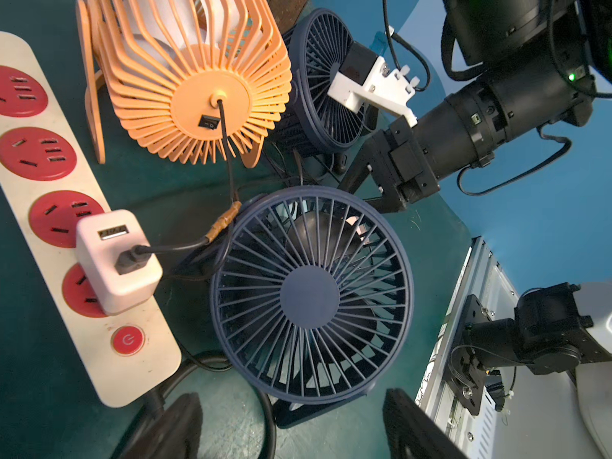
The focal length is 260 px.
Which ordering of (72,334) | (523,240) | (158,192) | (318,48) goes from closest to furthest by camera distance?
(72,334) < (158,192) < (318,48) < (523,240)

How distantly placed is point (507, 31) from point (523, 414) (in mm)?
524

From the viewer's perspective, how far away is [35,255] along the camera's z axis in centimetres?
13.1

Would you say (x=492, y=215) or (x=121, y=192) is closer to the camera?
(x=121, y=192)

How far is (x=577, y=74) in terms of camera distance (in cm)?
18.0

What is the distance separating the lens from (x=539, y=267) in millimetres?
574

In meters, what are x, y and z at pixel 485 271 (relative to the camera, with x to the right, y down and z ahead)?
(0.369, 0.081, 0.544)

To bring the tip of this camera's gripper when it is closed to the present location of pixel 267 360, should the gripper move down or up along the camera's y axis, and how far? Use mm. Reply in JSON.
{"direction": "down", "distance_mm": 22}

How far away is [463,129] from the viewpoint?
0.214m

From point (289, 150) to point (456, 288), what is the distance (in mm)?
366

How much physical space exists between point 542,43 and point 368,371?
230 mm

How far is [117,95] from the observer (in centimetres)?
14.9

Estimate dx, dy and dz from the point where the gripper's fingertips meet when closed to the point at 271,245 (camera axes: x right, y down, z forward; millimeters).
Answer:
(-18, -43, 65)

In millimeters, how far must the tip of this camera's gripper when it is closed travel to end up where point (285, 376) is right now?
69

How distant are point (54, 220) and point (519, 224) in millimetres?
720

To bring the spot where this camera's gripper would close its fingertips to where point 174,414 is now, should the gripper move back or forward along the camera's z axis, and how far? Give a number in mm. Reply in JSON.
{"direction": "back", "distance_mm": 20}

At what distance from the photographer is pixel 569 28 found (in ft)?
0.557

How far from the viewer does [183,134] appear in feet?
0.614

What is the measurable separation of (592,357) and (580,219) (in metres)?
0.325

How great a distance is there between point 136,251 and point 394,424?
118 millimetres

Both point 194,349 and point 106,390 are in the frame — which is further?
point 194,349

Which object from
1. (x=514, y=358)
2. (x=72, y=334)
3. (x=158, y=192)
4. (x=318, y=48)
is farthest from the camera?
(x=514, y=358)

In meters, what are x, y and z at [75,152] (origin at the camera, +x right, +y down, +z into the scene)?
(-0.148, -0.046, 0.158)

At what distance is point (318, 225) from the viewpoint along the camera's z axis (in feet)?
0.506

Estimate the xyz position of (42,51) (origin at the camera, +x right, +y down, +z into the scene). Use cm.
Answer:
(-20.6, -13.0, 19.4)

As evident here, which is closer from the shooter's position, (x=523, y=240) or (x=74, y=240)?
(x=74, y=240)

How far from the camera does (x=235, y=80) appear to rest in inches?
6.68
